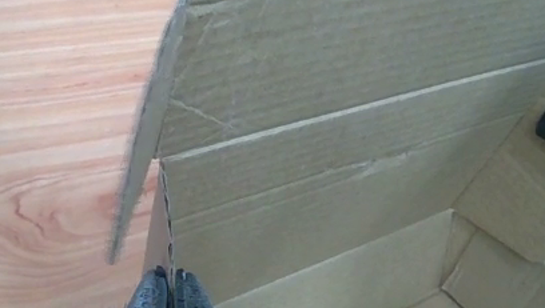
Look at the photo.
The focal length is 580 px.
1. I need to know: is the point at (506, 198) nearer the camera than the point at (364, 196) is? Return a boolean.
false
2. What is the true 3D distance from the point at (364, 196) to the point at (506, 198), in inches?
3.1
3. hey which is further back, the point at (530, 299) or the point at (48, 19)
point at (48, 19)
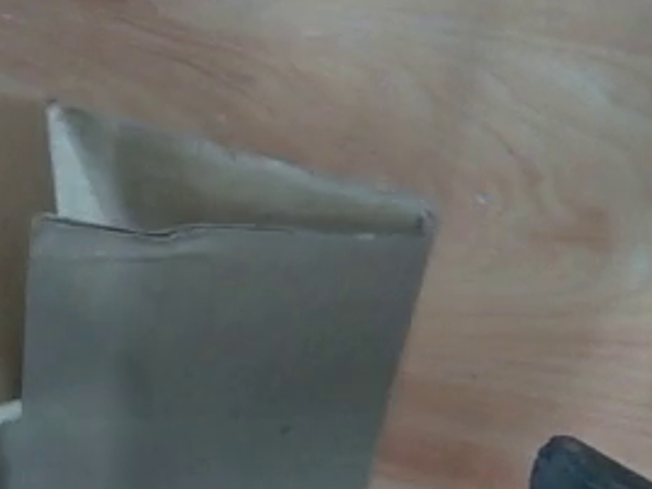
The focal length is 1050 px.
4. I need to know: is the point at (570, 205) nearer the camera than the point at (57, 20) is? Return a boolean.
true
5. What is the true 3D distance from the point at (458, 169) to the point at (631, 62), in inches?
1.3
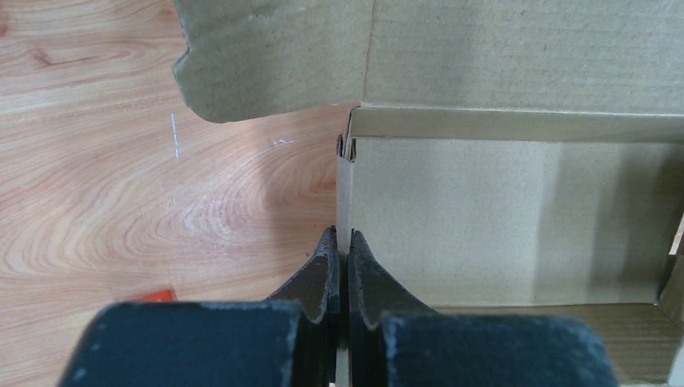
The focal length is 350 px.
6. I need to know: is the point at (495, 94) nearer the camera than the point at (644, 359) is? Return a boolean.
true
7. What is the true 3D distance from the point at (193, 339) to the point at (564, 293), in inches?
8.1
